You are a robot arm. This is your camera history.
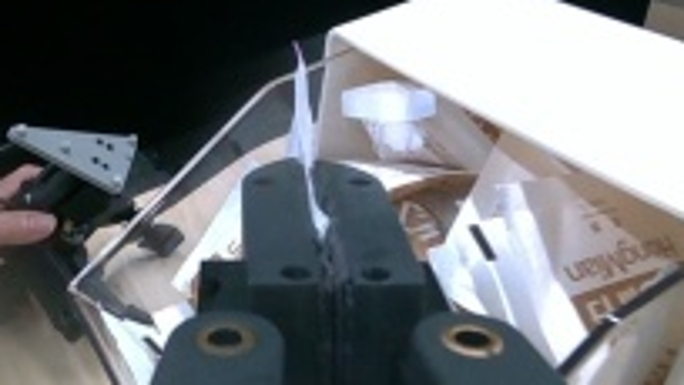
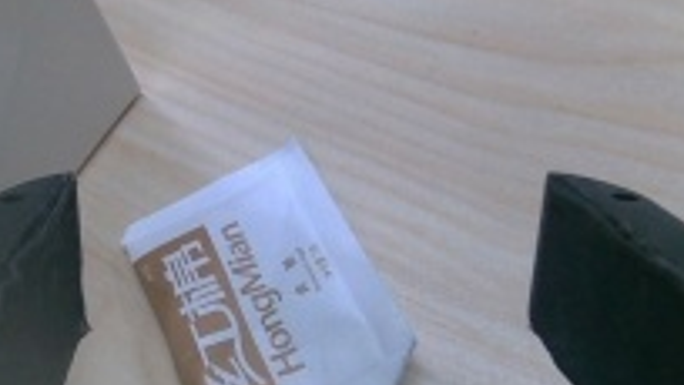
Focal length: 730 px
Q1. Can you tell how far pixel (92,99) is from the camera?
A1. roughly 17.9 cm

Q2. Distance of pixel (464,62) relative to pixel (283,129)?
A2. roughly 4.9 cm

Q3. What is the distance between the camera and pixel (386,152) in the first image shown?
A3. roughly 23.7 cm

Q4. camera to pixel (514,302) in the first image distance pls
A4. roughly 17.8 cm

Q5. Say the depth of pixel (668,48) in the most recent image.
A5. roughly 18.7 cm

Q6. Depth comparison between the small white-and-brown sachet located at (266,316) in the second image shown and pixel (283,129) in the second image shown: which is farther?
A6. pixel (283,129) in the second image shown

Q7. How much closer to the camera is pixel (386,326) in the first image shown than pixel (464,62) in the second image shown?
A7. 11.1 cm

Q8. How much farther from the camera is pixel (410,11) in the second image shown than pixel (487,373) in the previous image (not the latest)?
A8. 13.4 cm

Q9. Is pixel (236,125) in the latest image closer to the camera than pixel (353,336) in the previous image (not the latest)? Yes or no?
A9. no

